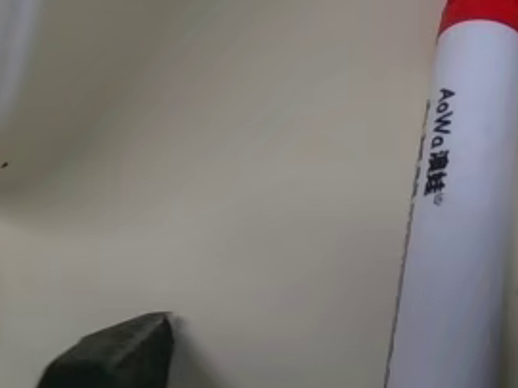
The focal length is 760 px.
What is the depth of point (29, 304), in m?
0.107
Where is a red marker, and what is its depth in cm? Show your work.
Pixel: (453, 312)
Edges: (398, 290), (503, 302)
Size in pixels = sqrt((503 - 398)**2 + (302 - 290)**2) = 106 px
Physical size ~ 1.4 cm
Depth = focal length * physical size / size in pixels = 760 * 1.4 / 106 = 10.0 cm
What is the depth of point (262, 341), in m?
0.106
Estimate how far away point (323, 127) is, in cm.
11.7
